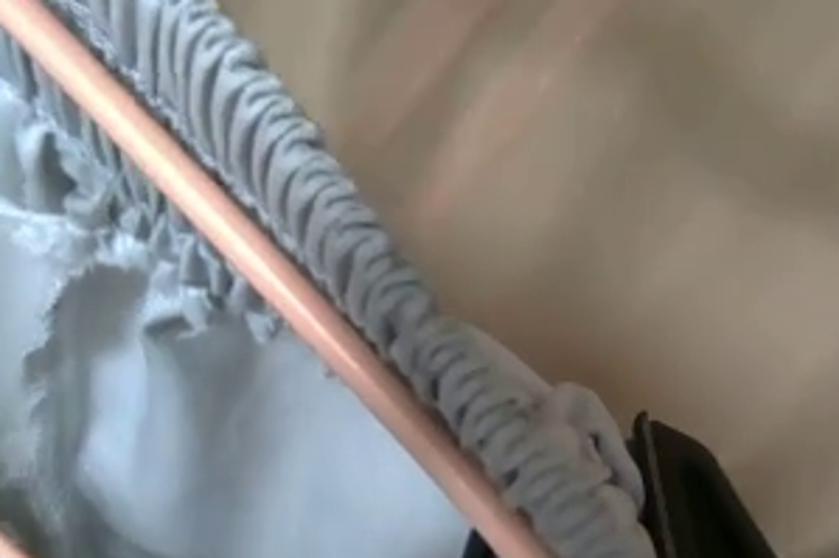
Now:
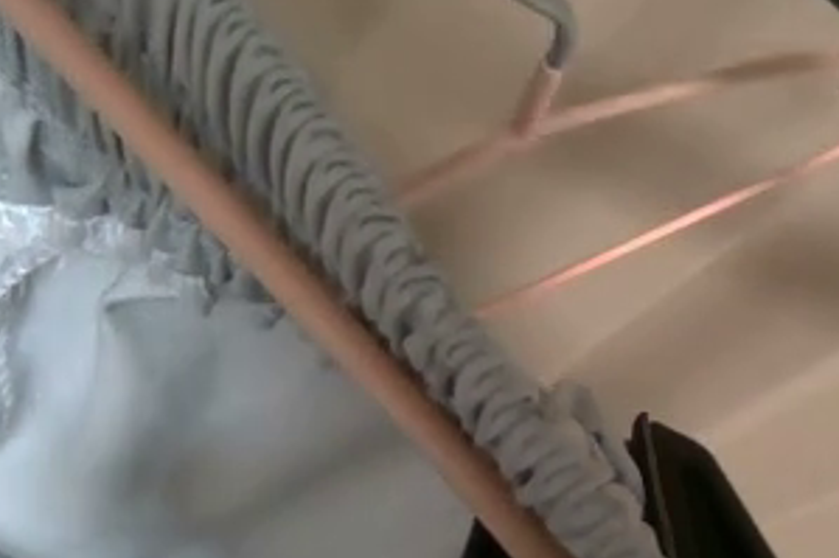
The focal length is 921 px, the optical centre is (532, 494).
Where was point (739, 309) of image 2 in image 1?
out of view
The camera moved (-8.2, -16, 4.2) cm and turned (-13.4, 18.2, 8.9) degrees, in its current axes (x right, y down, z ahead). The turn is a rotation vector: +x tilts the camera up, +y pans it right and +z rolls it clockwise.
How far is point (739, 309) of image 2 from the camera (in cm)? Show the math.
Same point in image 1: out of view, so can't triangulate
Depth by eye ≈ 63.6 cm
